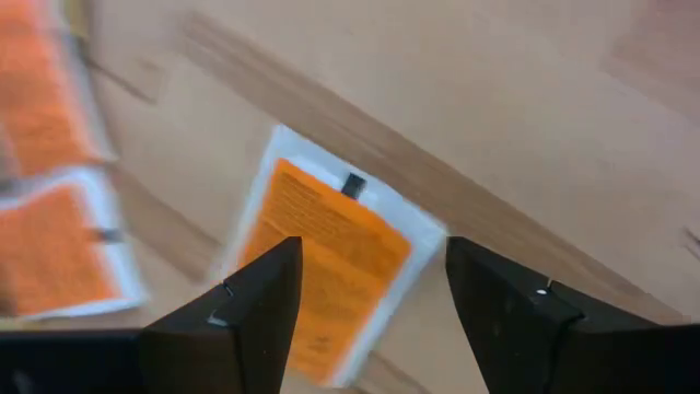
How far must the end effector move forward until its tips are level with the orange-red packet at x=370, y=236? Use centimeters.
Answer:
1.7 centimeters
